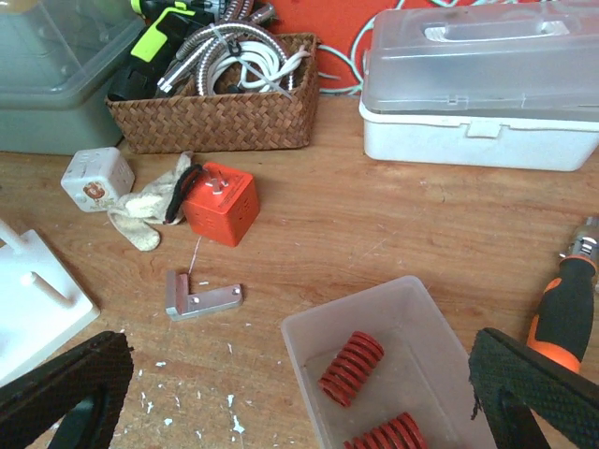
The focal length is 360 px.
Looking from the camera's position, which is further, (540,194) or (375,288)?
(540,194)

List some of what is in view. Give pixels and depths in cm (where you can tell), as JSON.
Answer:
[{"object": "orange cube", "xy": [221, 202], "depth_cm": 36.0}, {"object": "wicker basket", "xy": [215, 103], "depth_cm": 43.5}, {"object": "glove", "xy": [145, 208], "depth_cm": 38.7}, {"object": "white cube", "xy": [96, 178], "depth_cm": 40.8}, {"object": "screwdriver", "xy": [566, 309], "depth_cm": 28.2}, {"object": "clear bin", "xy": [309, 346]}]

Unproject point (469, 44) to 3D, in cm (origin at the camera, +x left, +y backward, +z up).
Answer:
(-17.3, -35.9, 17.8)

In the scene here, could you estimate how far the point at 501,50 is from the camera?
34.4 cm

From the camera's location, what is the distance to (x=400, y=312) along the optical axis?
300mm

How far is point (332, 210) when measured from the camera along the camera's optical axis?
0.418 metres

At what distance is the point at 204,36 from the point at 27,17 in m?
0.185

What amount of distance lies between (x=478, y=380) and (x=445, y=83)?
0.351 meters

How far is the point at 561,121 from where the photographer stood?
1.214 feet

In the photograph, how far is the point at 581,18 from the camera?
36.5 centimetres

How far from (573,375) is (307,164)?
42.0 cm

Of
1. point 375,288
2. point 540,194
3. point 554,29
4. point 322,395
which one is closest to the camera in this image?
point 375,288

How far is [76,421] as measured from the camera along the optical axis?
8.2 centimetres

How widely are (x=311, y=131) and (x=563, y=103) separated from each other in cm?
27.9

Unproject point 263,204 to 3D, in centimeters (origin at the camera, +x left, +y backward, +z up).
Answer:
(3.9, -43.3, 2.2)

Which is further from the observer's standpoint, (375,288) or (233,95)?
(233,95)

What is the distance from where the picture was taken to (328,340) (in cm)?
29.4

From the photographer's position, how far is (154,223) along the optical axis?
1.398 ft
